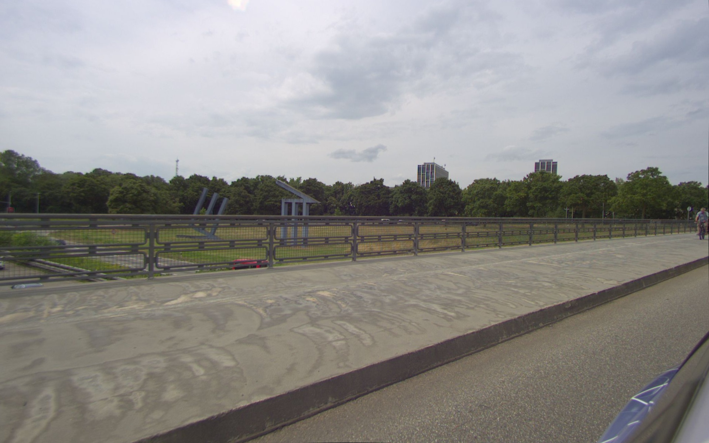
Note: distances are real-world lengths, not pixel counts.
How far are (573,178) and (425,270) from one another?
273 ft

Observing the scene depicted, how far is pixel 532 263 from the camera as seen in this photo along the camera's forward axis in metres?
9.23

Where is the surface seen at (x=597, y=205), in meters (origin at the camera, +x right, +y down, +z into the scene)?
(48.45, -2.26, 71.78)

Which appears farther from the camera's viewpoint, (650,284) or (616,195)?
(616,195)

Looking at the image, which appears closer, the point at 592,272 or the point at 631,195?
the point at 592,272

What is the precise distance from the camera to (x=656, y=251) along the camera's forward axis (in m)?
12.8

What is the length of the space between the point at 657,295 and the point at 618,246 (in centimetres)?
924

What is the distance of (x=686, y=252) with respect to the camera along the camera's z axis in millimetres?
12923

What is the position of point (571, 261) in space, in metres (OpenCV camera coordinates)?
(5.96, 1.13, 9.85)

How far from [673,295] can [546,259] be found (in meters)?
3.15

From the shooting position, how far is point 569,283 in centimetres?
684

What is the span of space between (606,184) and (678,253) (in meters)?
71.5

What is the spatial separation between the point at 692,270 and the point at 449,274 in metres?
8.22

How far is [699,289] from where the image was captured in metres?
7.59

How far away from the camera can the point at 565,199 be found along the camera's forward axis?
250ft

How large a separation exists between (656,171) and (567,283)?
75884 mm

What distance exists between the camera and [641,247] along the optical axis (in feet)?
46.7

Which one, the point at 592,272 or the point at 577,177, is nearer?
the point at 592,272

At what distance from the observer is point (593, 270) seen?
858 cm

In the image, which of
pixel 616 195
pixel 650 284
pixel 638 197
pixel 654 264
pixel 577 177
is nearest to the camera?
pixel 650 284

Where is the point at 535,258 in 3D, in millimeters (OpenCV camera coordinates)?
(5202, 1100, 10264)

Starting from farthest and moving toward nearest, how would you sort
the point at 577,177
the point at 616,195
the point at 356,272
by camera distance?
the point at 577,177, the point at 616,195, the point at 356,272

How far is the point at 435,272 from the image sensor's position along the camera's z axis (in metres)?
7.52
